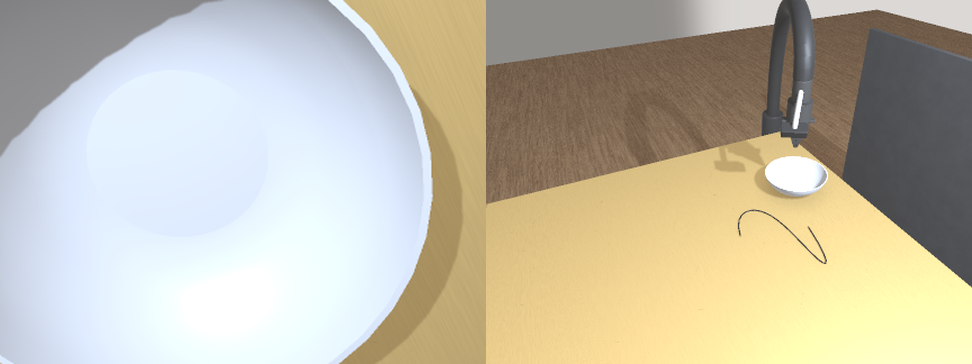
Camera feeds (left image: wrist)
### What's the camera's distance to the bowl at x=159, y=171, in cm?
26.4 cm.

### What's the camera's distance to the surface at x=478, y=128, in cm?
25.9 cm.

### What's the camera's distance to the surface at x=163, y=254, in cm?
28.0 cm.

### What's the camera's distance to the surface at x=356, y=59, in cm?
21.0 cm.

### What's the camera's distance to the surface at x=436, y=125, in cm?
25.9 cm.

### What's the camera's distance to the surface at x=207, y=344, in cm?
27.3 cm.

